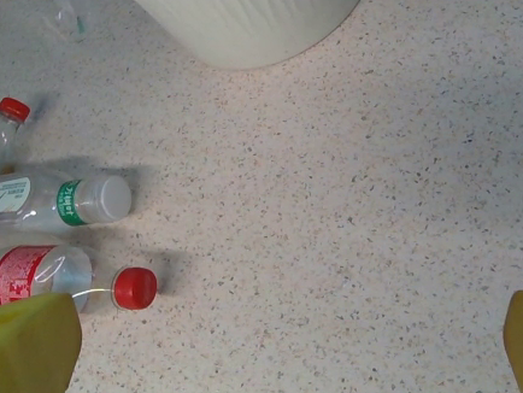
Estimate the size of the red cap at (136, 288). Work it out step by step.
Actual size ≈ 3.0 cm
Opposite edges: (113, 288), (156, 288)
Apparent size = 156 - 113 = 43 px
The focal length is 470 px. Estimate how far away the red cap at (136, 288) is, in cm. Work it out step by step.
Distance from the camera = focal length · actual size / apparent size = 470 · 3.0 / 43 = 32.8 cm
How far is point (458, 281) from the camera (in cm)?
29.7
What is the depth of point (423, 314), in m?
0.296
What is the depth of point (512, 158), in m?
0.319
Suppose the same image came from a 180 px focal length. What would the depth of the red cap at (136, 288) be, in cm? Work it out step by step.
Distance from the camera = focal length · actual size / apparent size = 180 · 3.0 / 43 = 12.6 cm
